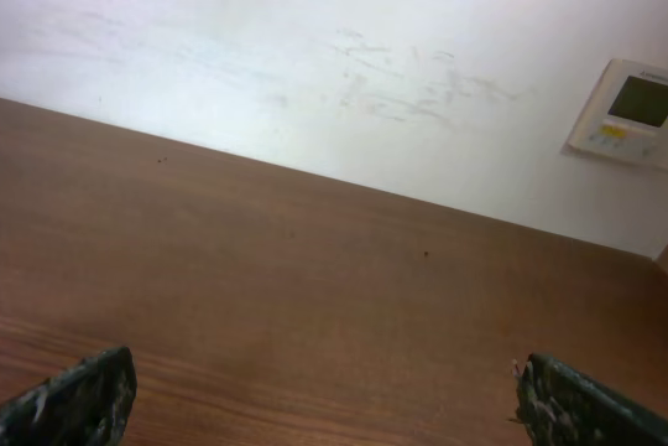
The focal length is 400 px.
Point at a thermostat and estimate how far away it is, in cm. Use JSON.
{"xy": [636, 115], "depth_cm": 54.9}
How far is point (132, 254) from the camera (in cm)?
36.9
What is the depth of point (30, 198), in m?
0.404
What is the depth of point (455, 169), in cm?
61.3
